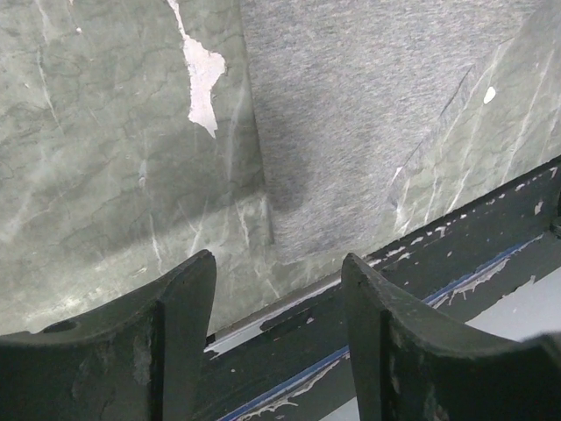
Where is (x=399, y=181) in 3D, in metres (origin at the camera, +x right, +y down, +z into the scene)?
(0.070, -0.017, 0.222)

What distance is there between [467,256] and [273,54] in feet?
0.716

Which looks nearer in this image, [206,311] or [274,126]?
[206,311]

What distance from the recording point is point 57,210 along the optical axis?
14.6 centimetres

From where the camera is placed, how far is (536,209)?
1.000ft

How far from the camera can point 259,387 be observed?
9.30 inches

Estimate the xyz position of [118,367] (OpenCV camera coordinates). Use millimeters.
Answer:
(-29, 28, 68)

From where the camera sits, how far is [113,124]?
0.143m

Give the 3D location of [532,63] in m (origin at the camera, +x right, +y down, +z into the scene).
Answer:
(0.160, -0.093, 0.233)

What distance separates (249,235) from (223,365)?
82 mm

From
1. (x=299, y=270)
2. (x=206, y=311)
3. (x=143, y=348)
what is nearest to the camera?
(x=143, y=348)

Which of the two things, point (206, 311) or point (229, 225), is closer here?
point (206, 311)

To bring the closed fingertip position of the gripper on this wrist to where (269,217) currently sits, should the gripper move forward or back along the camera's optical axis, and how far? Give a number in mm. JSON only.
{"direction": "forward", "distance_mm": 42}

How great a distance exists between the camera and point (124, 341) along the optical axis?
70 mm

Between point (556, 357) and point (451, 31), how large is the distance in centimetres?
20.5

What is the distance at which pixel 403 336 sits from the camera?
6.9 cm

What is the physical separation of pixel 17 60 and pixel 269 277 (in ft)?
0.467

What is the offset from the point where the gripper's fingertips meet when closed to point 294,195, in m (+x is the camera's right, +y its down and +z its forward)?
(0.008, -0.026, 0.043)

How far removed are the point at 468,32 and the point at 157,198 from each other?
0.183 meters

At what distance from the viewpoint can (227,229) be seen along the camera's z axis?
183 mm

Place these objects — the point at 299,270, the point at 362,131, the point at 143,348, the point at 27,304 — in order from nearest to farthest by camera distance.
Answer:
the point at 143,348 < the point at 27,304 < the point at 362,131 < the point at 299,270

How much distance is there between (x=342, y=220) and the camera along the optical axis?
0.700ft

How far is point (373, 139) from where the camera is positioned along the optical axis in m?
0.200

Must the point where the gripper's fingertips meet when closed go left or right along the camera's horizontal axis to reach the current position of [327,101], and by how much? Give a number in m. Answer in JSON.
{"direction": "right", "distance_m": 0.024}

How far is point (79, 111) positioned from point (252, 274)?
0.363 ft

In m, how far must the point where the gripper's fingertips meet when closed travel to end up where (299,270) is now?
0.069

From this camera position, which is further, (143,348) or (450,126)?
(450,126)
